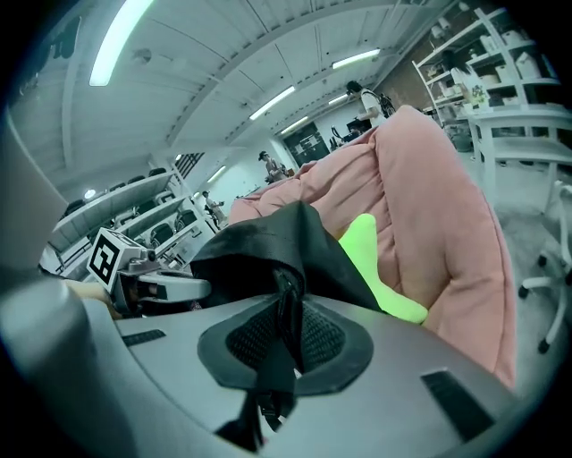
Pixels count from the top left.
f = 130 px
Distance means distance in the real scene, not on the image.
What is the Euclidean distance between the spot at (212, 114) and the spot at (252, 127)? approx. 176.1 centimeters
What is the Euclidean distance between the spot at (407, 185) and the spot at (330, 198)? approx. 16.1 centimeters
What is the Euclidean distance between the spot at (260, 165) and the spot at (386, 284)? approx. 485.8 centimeters
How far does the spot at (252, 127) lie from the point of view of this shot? approx. 366.6 centimeters
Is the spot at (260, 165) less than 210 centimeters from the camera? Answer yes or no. no
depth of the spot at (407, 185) approx. 18.9 centimeters
